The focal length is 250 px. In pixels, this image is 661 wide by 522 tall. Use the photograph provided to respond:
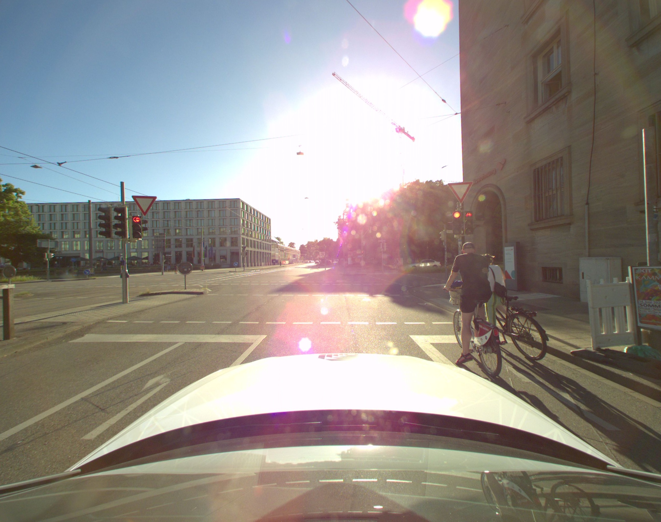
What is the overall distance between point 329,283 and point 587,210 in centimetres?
1299

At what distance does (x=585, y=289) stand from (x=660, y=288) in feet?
2.94

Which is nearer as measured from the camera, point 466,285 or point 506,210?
point 466,285

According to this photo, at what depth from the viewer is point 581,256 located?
7.56 m

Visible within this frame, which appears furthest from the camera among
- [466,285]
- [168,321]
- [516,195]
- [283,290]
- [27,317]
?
[283,290]

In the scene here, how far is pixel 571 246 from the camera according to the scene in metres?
7.88

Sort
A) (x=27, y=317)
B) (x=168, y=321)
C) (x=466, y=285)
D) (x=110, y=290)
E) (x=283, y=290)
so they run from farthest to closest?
(x=110, y=290), (x=283, y=290), (x=27, y=317), (x=168, y=321), (x=466, y=285)

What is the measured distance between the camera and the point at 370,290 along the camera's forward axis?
13151 millimetres

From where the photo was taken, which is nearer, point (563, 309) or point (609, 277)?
point (609, 277)

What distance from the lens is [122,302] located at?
925 cm

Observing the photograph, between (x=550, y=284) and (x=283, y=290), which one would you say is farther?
(x=283, y=290)

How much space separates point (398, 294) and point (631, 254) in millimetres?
7182

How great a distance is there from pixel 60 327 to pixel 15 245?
5029 centimetres

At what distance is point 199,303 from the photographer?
9187 millimetres

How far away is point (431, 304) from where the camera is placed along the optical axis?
882 cm

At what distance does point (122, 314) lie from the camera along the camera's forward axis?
7307mm

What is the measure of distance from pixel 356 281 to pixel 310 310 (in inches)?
426

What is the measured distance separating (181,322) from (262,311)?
2206mm

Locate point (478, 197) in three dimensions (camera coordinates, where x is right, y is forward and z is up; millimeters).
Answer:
(7533, 12989, 3198)

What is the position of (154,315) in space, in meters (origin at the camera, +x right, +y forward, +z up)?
(-5.32, 7.27, -1.62)

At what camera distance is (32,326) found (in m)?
5.99

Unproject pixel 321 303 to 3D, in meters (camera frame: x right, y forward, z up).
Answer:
(-0.51, 9.03, -1.60)

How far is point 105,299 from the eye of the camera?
11015 mm
